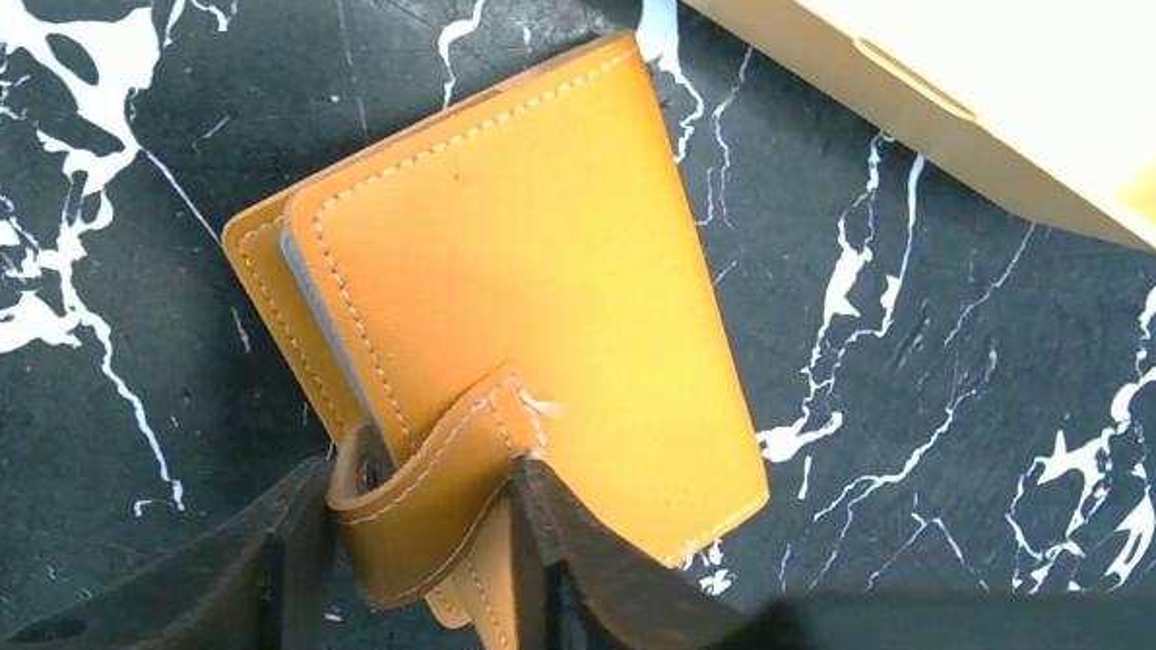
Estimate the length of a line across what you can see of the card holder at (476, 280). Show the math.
Real size ≈ 7.3 cm
Opposite edges: (336, 443), (713, 292)
Size in pixels = √((713 - 336)² + (443 - 292)²) = 406 px
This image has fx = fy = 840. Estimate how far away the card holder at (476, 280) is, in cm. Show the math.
Depth = focal length × real size / size in pixels = 840 × 7.3 / 406 = 15.1 cm
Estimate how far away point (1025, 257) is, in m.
0.190
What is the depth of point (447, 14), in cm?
15.0
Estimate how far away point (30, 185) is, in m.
0.148
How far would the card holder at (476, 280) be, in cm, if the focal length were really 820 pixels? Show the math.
Depth = focal length × real size / size in pixels = 820 × 7.3 / 406 = 14.7 cm
